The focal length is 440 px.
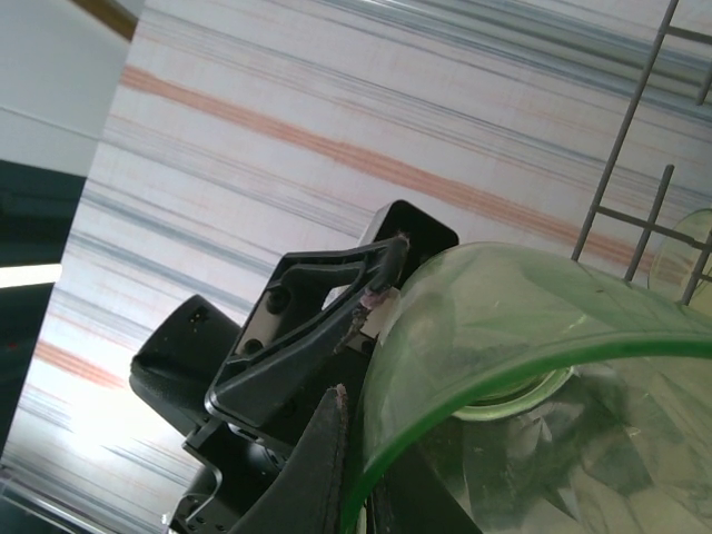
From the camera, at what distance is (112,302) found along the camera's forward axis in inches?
30.81

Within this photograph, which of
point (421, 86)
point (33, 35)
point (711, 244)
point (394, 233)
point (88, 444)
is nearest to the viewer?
point (394, 233)

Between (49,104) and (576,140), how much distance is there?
1.970 m

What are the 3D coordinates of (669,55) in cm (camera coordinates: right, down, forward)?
(43.1, -28.5, 59.3)

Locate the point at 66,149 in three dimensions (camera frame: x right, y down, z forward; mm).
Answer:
(-1271, -507, 1922)

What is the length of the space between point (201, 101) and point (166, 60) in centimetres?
9.7

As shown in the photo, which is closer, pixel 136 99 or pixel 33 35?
pixel 136 99

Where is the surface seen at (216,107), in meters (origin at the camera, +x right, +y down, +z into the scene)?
(-0.232, -0.265, 0.738)

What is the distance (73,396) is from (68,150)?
5.090ft

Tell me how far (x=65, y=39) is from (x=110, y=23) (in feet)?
0.820

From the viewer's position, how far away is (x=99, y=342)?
2.595ft

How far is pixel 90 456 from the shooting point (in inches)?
31.79

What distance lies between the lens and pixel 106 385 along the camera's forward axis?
794mm

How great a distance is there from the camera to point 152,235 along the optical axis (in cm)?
76.4

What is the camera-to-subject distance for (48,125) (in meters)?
1.797

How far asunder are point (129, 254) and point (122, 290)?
0.221ft

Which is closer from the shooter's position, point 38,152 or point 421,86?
point 421,86

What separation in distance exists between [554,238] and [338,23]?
0.482 m

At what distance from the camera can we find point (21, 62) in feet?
5.236

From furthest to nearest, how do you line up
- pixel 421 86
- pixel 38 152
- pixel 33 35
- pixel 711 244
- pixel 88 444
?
pixel 38 152, pixel 33 35, pixel 88 444, pixel 421 86, pixel 711 244

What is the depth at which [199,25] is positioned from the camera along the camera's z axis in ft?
2.412

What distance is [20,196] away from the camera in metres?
2.414

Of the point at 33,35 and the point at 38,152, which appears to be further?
the point at 38,152
